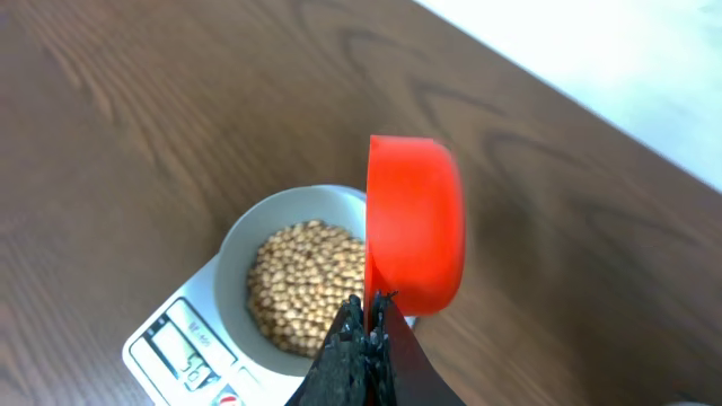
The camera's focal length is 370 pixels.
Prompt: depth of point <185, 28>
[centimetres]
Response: 42.0

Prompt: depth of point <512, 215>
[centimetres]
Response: 33.7

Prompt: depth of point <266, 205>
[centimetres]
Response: 25.0

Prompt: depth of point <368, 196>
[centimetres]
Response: 10.7

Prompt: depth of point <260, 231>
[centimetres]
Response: 26.2

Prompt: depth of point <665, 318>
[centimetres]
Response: 30.4

